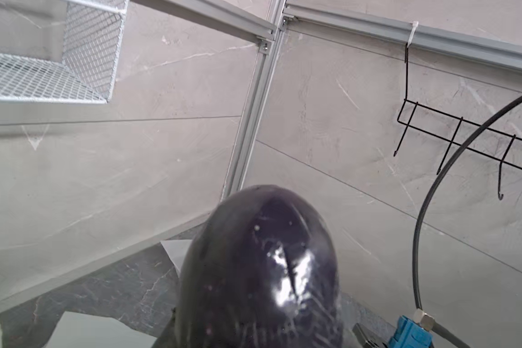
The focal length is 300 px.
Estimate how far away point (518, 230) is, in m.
0.51
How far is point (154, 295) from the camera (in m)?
0.48
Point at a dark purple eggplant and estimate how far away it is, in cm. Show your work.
Location: (257, 301)
Edges: (173, 310), (342, 324)
Size in the image = √((342 − 173)² + (324 − 310)²) = 170 px
Physical size ≈ 3.8 cm
Distance = focal length × physical size / size in the image = 300 × 3.8 / 170 = 6.7 cm
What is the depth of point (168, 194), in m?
0.62
